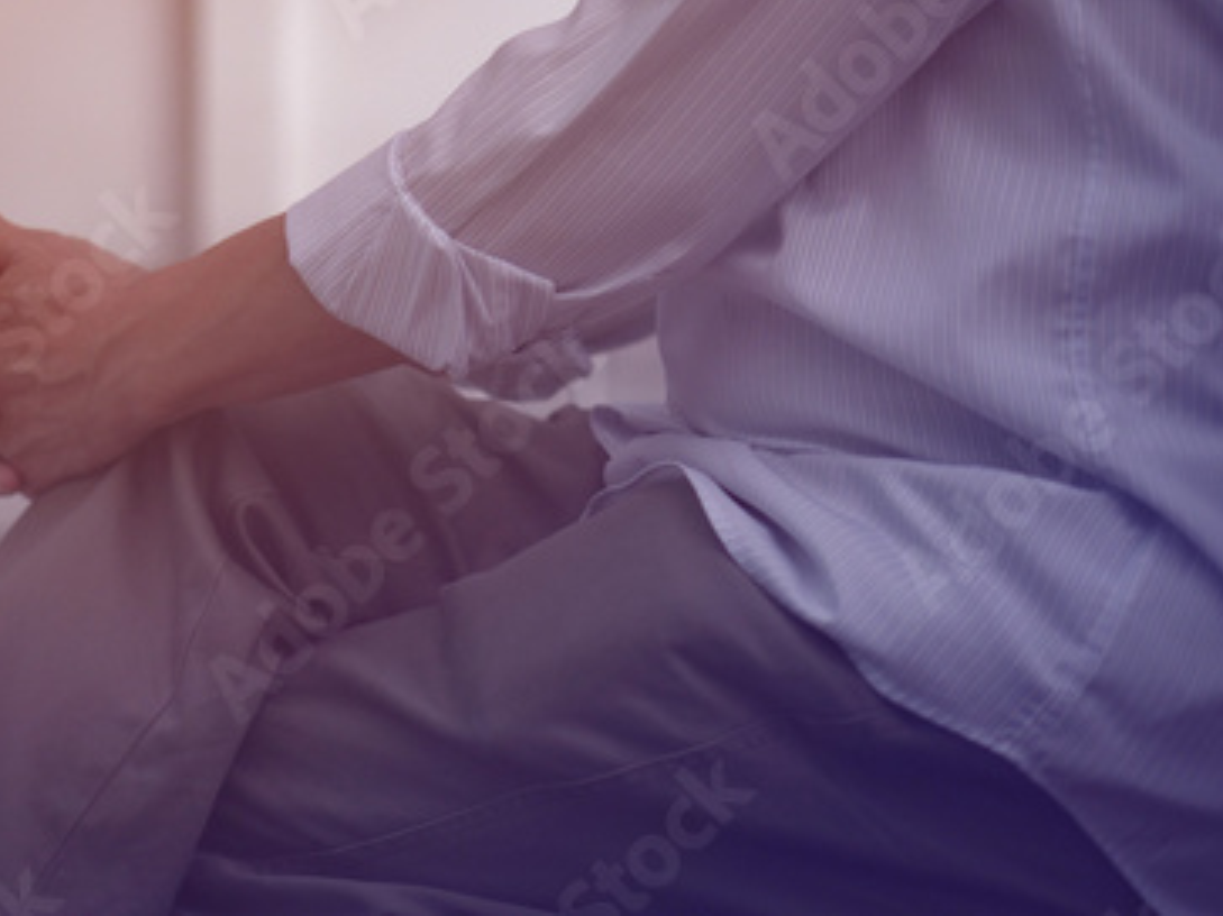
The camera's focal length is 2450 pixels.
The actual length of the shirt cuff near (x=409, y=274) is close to 0.115 m.
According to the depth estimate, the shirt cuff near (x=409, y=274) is 1.052 m from the camera.
